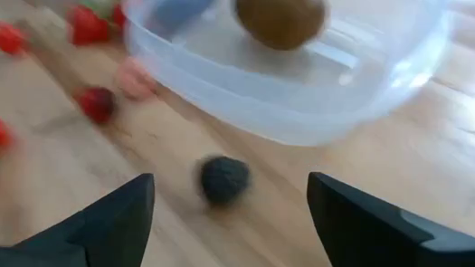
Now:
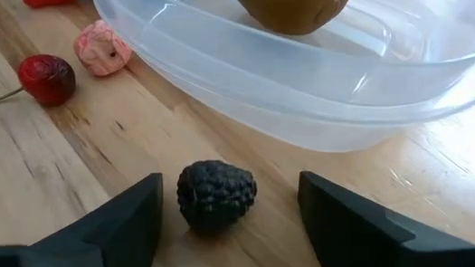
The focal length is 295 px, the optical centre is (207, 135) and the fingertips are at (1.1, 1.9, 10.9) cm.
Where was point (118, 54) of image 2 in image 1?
[147, 83]
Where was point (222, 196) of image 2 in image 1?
[227, 179]
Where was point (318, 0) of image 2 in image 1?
[302, 21]
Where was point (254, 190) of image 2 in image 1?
[251, 176]
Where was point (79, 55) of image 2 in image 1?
[117, 84]
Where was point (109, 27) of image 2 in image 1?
[136, 62]
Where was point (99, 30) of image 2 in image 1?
[130, 64]
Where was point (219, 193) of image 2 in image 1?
[225, 177]
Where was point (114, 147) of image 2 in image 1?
[149, 152]
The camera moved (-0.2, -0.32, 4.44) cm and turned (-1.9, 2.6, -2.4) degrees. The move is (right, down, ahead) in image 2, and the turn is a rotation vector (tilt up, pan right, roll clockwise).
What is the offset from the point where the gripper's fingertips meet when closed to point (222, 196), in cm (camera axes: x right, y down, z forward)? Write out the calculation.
Same point in image 1: (227, 179)
Lens distortion: small
With the camera's turn undone = (227, 179) rotated by (1.9, -2.6, 2.4) degrees = (212, 169)
Shift in y = 169 - 196 = -27 px
Pixels from centre = 169 - 135 = 34 px
Depth = (focal length · move down - pixels from centre · move ahead) / shift = (295 · (-0.32) - 34 · 4.44) / (-27) = (-94.4 - 150.96) / (-27) = -245.36 / (-27) = 9.1 cm
Right of the camera = (x - centre x) · depth / focal length = (222 - 207) · 9.1 / 295 = 0.5 cm
Down from the camera = (y - centre y) · depth / focal length = (196 - 135) · 9.1 / 295 = 1.9 cm
From the fingertips = (right, down, depth) - fingertips = (0.5, 1.9, 9.1) - (1.1, 1.9, 10.9) = (-0.6, 0.0, -1.8) cm
Would closing now pinch that exact spot? yes
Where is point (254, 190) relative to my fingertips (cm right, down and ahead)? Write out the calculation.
Same point in image 1: (251, 176)
Lens distortion: small
With the camera's turn undone = (251, 176) rotated by (1.9, -2.6, 2.4) degrees = (236, 167)
Shift in y = 167 - 190 = -23 px
Pixels from centre = 167 - 135 = 32 px
Depth = (focal length · move down - pixels from centre · move ahead) / shift = (295 · (-0.32) - 32 · 4.44) / (-23) = (-94.4 - 142.08) / (-23) = -236.48 / (-23) = 10.3 cm
Right of the camera = (x - centre x) · depth / focal length = (254 - 207) · 10.3 / 295 = 1.6 cm
Down from the camera = (y - centre y) · depth / focal length = (190 - 135) · 10.3 / 295 = 1.9 cm
From the fingertips = (right, down, depth) - fingertips = (1.6, 1.9, 10.3) - (1.1, 1.9, 10.9) = (0.5, 0.0, -0.6) cm
Would closing now pinch that exact spot? yes
